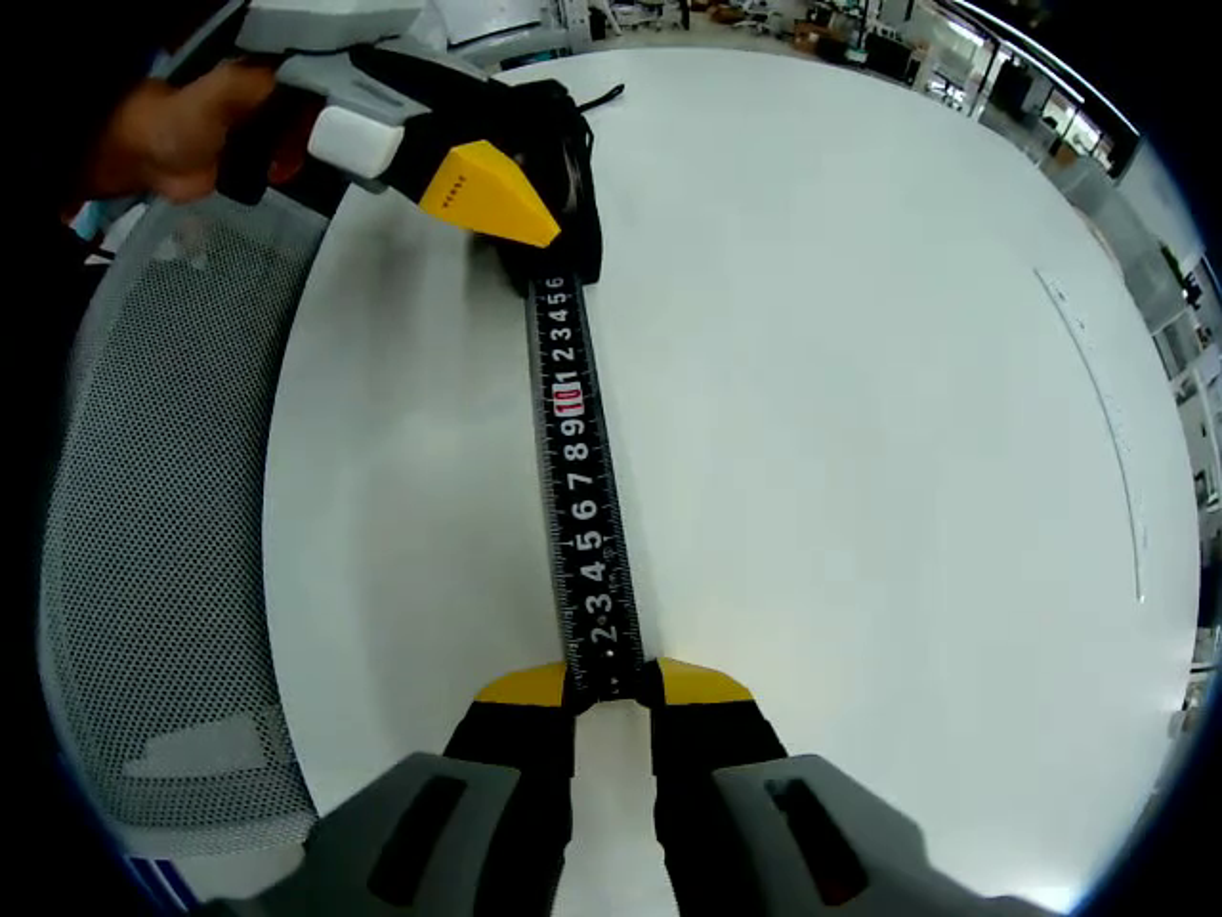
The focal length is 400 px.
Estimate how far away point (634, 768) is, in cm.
11.4
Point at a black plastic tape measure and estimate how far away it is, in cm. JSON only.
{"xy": [592, 581], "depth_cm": 11.7}
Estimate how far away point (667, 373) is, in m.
0.152
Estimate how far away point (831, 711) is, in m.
0.113
